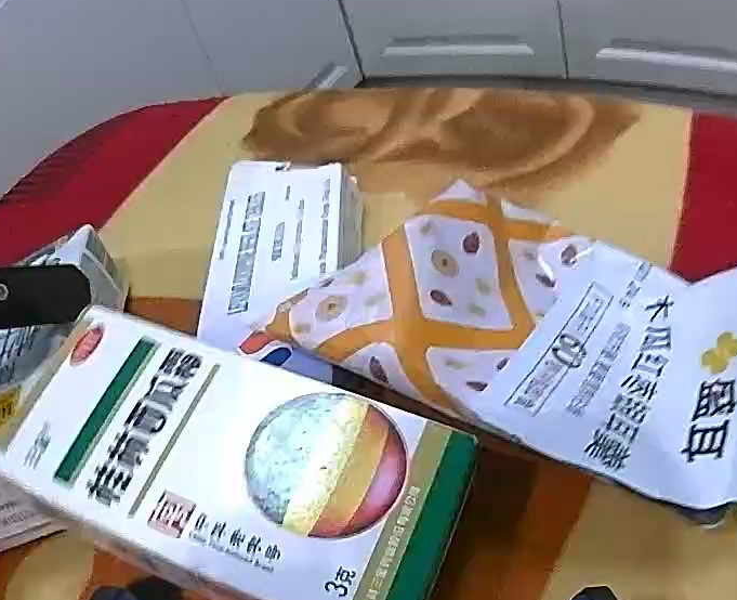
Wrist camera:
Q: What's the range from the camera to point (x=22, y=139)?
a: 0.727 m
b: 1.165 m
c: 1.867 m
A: a
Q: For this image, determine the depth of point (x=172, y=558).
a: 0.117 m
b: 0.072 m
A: a
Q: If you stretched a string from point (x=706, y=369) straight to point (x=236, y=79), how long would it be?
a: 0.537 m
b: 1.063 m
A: b
